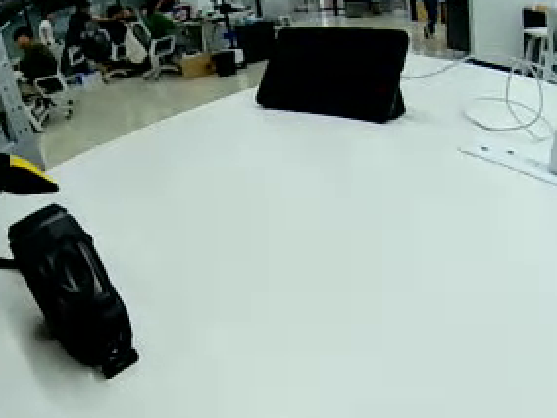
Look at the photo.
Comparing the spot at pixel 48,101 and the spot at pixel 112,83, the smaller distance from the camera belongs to the spot at pixel 48,101.
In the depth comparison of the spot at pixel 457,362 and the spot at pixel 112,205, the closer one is the spot at pixel 457,362.
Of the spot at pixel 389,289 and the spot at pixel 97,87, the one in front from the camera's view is the spot at pixel 389,289.
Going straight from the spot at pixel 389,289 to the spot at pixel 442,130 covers 33 cm.
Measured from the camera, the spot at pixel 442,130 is 52 cm away.
